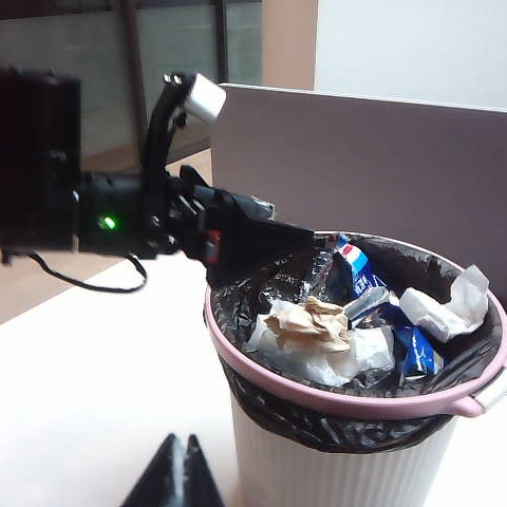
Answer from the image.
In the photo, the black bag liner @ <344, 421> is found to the right of the gripper.
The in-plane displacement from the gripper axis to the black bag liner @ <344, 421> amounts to 3.3 inches to the right and 7.0 inches down.
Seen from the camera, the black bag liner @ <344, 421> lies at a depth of 12.4 inches.
